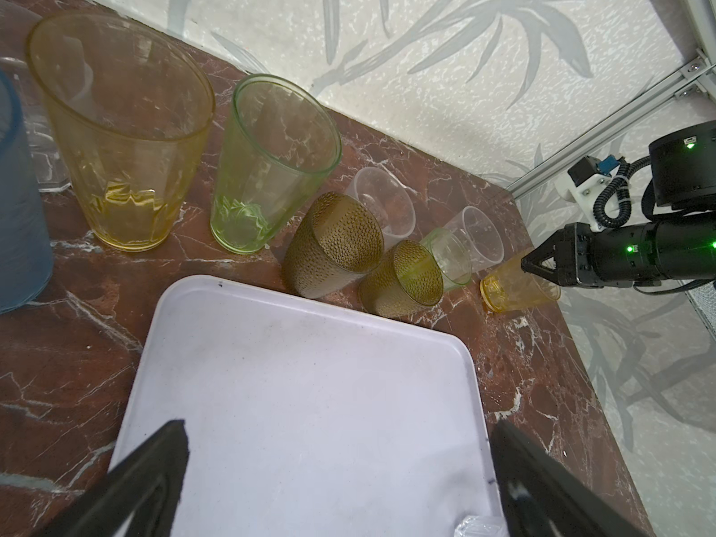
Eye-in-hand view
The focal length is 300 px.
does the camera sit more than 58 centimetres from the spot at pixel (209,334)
No
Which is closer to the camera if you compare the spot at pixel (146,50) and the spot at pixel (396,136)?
The spot at pixel (146,50)
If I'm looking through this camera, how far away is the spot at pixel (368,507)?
About 27.6 centimetres
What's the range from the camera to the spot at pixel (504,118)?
About 64.2 centimetres
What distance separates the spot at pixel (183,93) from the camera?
About 19.0 centimetres
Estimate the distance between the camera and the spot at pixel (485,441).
About 38.7 centimetres
